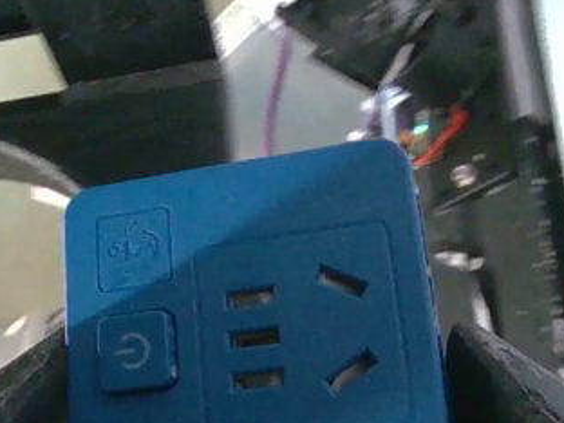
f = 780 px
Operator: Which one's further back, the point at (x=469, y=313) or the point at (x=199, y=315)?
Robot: the point at (x=469, y=313)
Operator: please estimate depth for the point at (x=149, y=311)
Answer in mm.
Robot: about 121 mm
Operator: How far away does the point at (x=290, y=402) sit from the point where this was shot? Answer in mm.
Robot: about 113 mm
